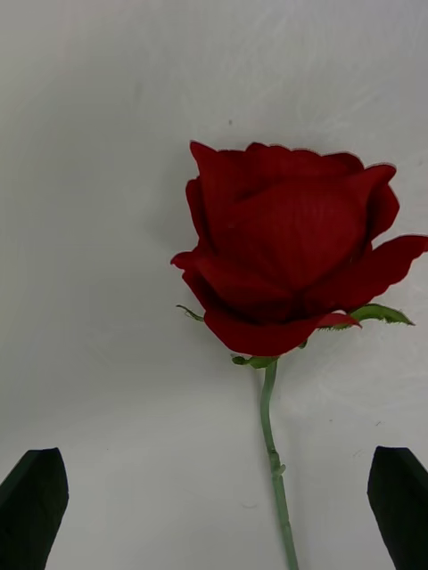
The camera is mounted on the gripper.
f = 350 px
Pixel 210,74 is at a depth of 15.5 cm.
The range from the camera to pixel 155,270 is 17.5 cm.
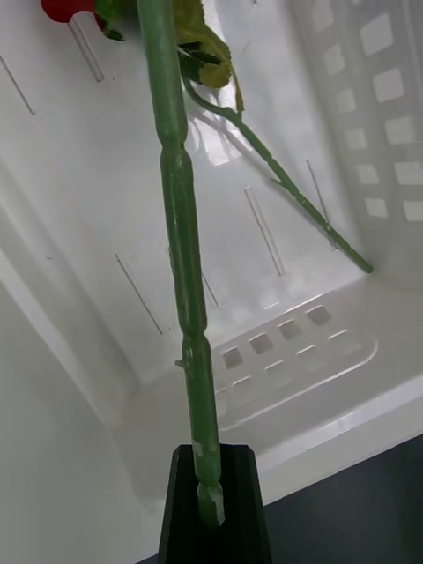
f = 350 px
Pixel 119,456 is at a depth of 23.7 cm.
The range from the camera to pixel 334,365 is 22.8 cm.
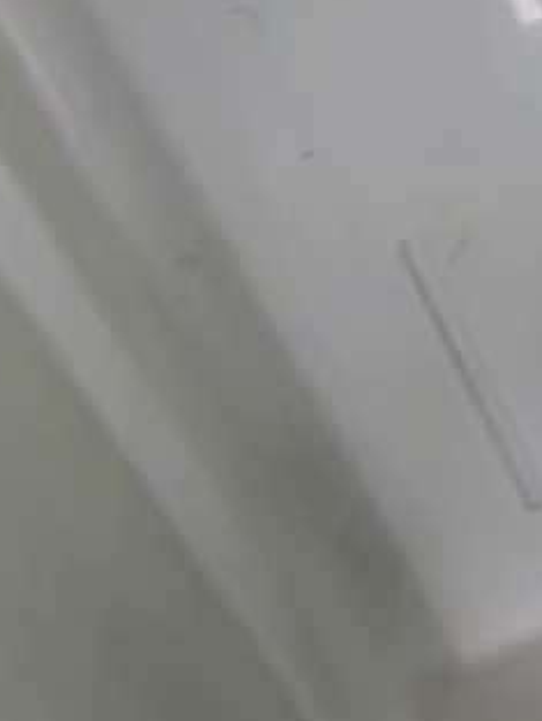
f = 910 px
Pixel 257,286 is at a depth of 20.7 cm.
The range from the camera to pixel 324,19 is 18.8 cm.
